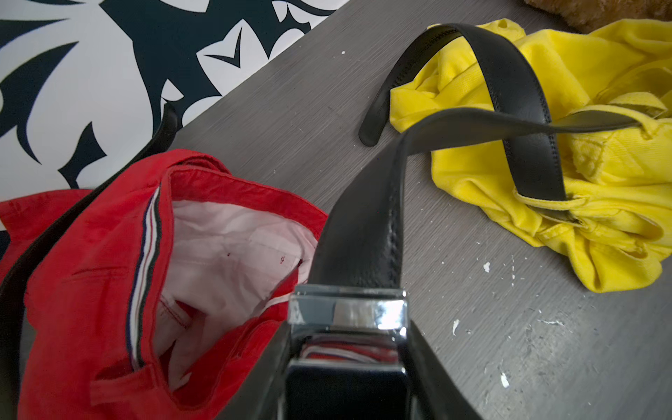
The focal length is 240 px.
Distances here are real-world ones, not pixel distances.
* **Euclidean the spot at (521,304)–the spot at (218,320):** 32.6 centimeters
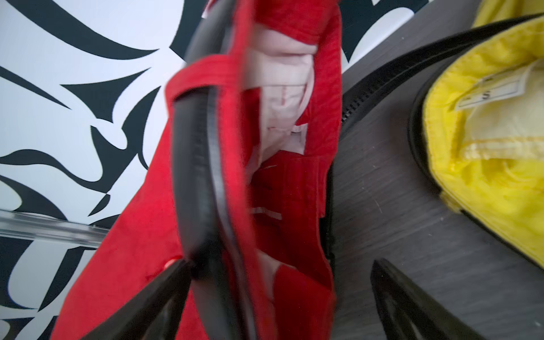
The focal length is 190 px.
* **Euclidean the spot at (468,140)–the spot at (453,237):** 6.6 centimeters
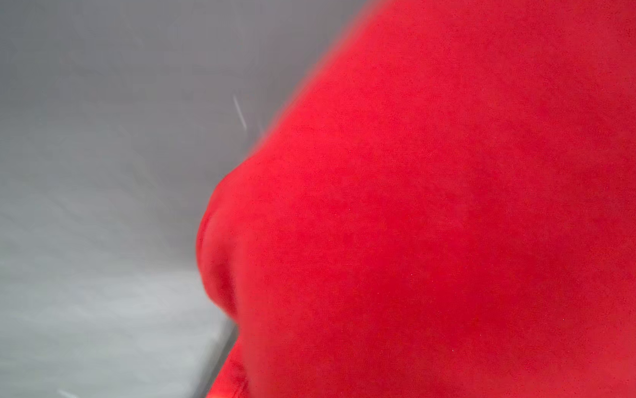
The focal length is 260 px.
* **Euclidean the spot at (109,287)–the spot at (222,169):** 7.7 centimeters
